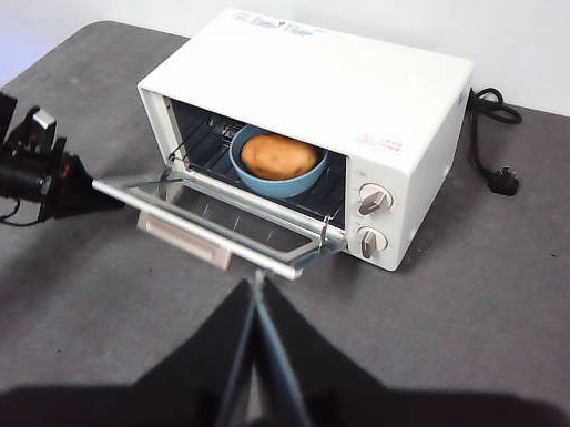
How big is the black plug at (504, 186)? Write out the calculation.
Physical size ≈ 3.9 cm
Edge pixels: (497, 171), (509, 196)
Size in pixels = √((509 − 497)² + (196 − 171)²) = 28 px
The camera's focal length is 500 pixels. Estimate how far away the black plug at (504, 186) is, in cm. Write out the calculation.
Distance = focal length × physical size / size in pixels = 500 × 3.9 / 28 = 69.6 cm
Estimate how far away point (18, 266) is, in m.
0.707
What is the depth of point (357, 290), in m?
0.634
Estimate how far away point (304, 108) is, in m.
0.562
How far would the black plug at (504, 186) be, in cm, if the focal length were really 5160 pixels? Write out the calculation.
Distance = focal length × physical size / size in pixels = 5160 × 3.9 / 28 = 718.7 cm
